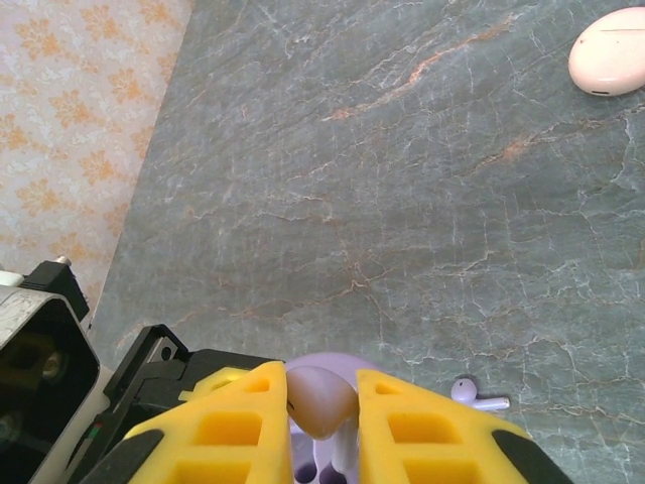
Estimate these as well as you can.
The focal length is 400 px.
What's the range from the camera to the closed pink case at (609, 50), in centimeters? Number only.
22.4
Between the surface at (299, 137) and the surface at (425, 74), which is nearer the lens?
surface at (425, 74)
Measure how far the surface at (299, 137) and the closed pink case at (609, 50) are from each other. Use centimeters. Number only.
25.8
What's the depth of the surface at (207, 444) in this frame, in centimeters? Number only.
6.9
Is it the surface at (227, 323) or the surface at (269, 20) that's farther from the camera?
surface at (269, 20)
